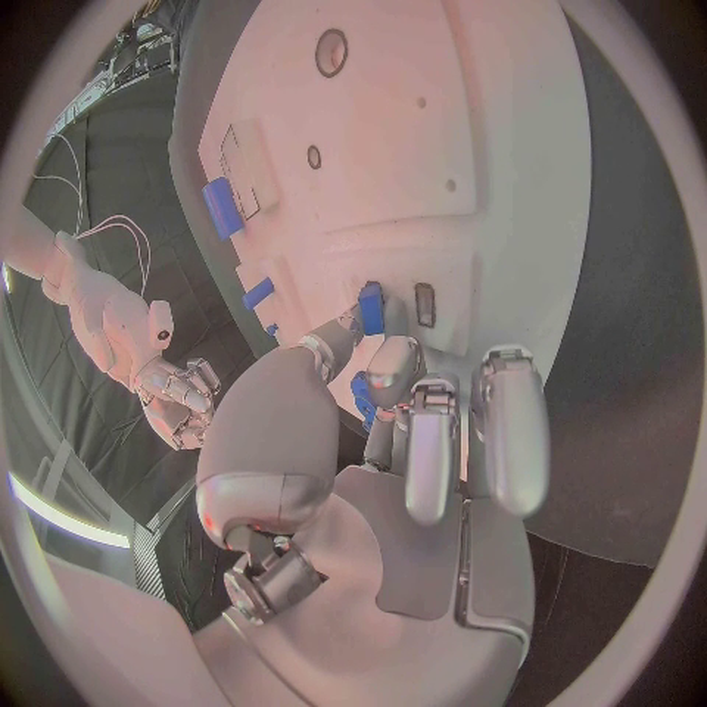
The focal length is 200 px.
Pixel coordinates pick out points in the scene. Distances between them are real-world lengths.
[INFO] straight-line distance the point at [292, 155] to the point at [311, 259]: 0.075 meters
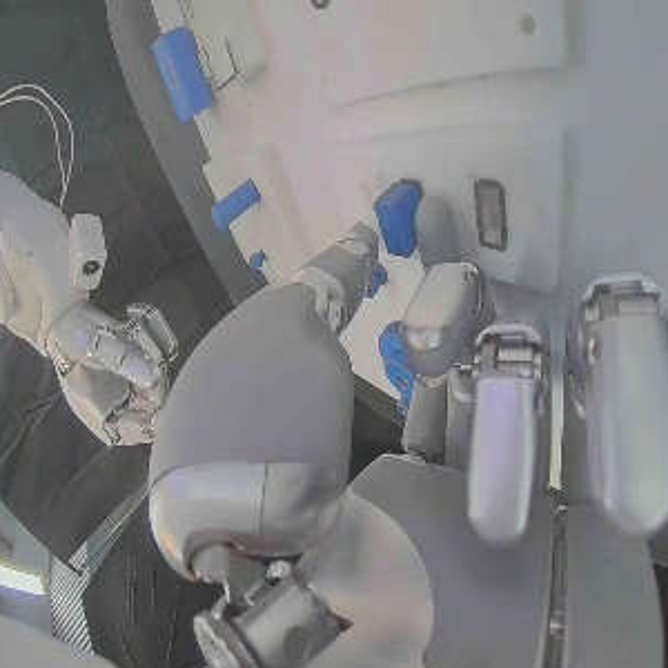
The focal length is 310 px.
[INFO] straight-line distance the point at [190, 239] to the point at [230, 214]: 1.018 meters
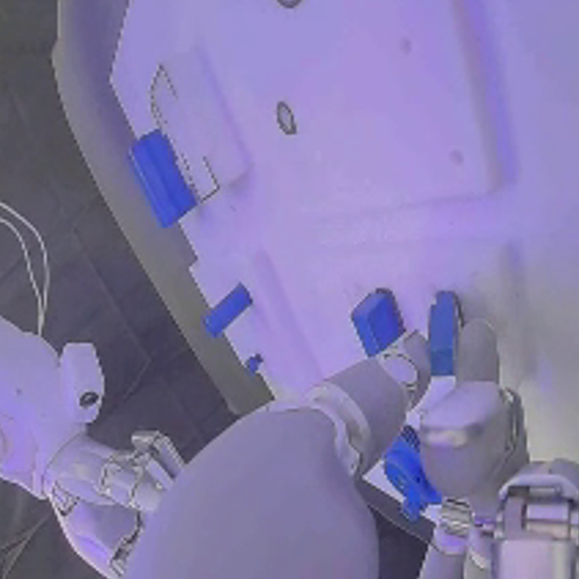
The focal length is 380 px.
[INFO] straight-line distance the point at [544, 421] to the point at [275, 146]: 0.162 meters
